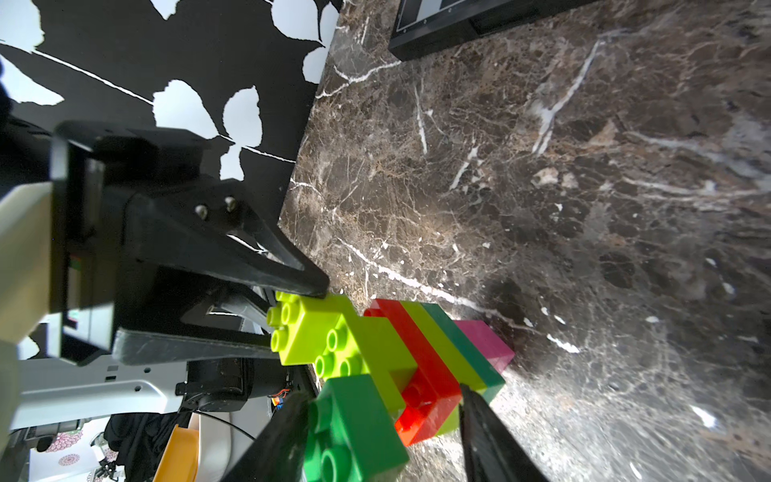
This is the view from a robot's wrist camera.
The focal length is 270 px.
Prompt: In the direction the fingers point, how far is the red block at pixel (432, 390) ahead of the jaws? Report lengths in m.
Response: 0.017 m.

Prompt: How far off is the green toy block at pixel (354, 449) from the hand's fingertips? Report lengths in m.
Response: 0.019 m.

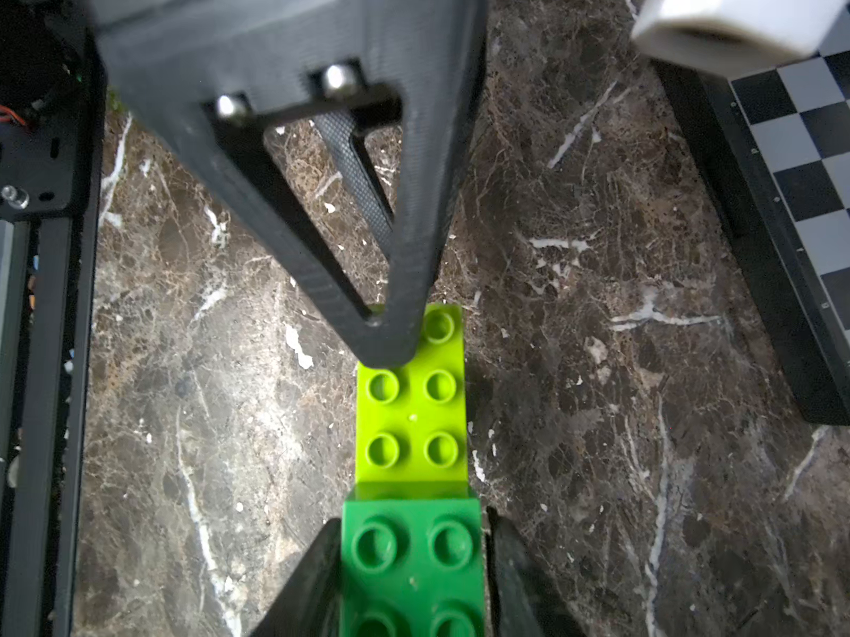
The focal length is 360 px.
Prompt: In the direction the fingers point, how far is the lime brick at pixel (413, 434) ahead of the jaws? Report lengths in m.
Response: 0.013 m.

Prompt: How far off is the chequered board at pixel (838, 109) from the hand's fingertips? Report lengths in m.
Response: 0.344 m.

